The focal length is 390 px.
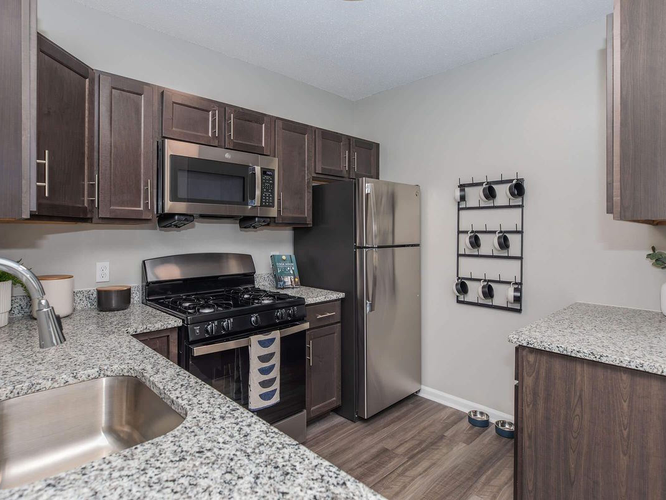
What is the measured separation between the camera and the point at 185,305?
7.30 feet

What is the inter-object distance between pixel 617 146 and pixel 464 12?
47.4 inches

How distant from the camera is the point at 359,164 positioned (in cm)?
337

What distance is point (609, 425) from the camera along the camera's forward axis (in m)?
1.51

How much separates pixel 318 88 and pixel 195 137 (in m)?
1.52

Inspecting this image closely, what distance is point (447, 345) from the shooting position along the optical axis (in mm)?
3102

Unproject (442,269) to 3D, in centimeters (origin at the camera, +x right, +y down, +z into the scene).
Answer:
(87, 15, 313)

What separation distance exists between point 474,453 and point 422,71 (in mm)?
2750

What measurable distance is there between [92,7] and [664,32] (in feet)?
9.21

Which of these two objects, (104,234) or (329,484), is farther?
(104,234)

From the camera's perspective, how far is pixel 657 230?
2214 mm

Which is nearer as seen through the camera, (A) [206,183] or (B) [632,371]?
(B) [632,371]

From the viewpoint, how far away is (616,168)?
5.54 feet

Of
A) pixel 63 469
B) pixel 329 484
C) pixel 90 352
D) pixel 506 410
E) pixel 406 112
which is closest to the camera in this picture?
pixel 329 484

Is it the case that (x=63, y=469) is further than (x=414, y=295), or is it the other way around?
(x=414, y=295)

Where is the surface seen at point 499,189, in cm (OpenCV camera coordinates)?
(118, -44, 283)

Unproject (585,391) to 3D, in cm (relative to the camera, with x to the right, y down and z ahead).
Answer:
(99, 55, 156)

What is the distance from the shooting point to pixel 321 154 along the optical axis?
303 cm

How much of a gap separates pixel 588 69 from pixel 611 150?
1.04 metres

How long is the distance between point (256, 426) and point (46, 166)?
4.87 feet

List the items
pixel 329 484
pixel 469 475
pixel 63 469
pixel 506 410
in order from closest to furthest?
pixel 329 484, pixel 63 469, pixel 469 475, pixel 506 410

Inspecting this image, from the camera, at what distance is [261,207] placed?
2619 millimetres

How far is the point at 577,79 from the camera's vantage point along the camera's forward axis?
2.49 m
